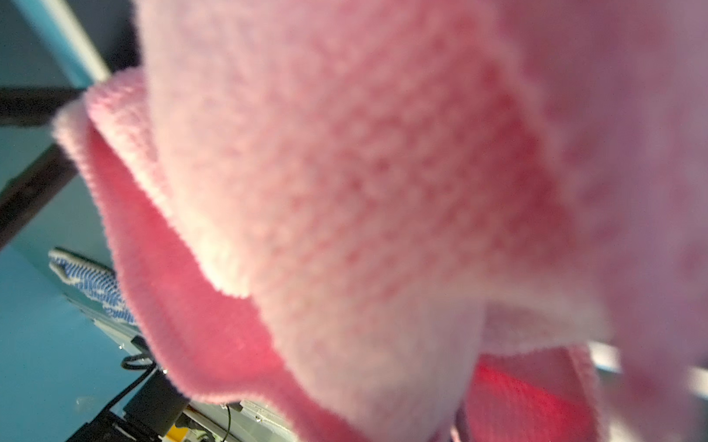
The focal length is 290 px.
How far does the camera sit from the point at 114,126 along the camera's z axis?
67 millimetres

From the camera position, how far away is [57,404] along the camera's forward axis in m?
0.58

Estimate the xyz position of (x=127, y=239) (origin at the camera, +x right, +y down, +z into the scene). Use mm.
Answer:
(-56, 4, 79)

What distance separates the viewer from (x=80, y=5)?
0.264 feet

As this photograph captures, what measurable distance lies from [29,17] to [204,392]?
4.48 inches

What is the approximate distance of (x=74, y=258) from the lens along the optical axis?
11.49 inches

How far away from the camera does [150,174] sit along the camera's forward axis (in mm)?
70

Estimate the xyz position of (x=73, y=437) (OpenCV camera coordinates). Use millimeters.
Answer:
(-321, 232, 380)

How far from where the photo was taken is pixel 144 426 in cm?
39.0

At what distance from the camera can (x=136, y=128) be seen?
0.222 feet

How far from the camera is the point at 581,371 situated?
0.259ft

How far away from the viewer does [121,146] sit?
68mm

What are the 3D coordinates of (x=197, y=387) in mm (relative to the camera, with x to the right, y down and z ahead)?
(-43, 43, 87)
